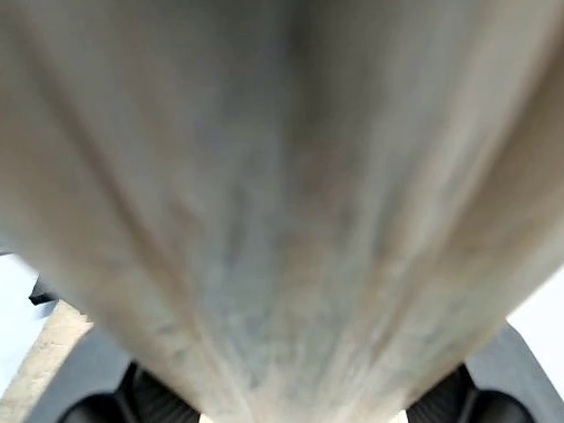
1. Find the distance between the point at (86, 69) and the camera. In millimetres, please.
46mm
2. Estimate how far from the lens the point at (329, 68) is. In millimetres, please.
42mm
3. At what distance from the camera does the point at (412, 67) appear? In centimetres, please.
4cm
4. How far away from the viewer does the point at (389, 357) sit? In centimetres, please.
6cm
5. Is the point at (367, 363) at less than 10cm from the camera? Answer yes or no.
Yes
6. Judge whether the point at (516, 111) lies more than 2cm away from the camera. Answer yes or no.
Yes
